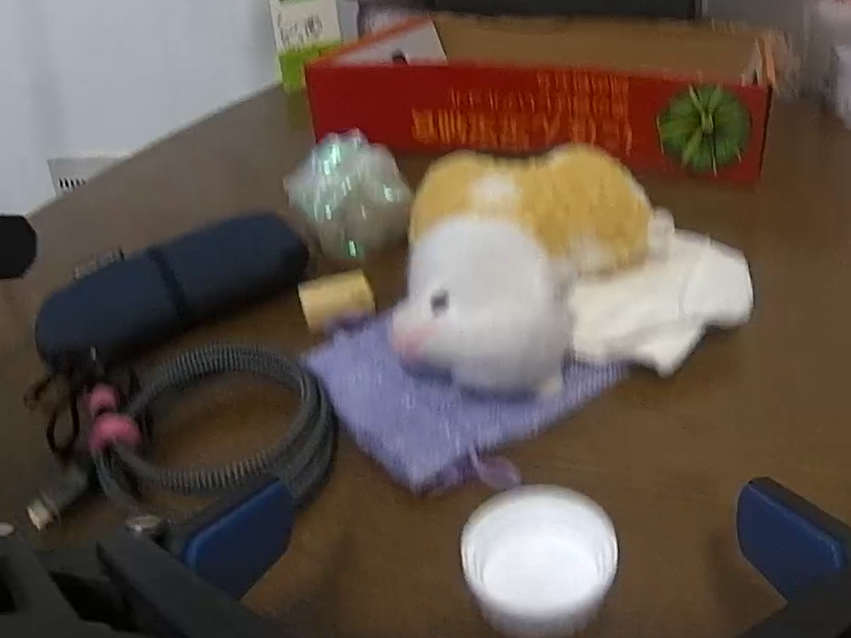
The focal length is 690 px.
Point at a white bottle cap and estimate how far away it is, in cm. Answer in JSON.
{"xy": [539, 560], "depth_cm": 17.0}
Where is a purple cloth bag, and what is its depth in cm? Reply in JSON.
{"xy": [460, 412], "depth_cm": 23.3}
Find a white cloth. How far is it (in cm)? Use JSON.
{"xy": [672, 302], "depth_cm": 26.5}
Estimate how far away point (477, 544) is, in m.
0.17
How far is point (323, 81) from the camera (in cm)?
46.0
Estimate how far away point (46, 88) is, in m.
1.05
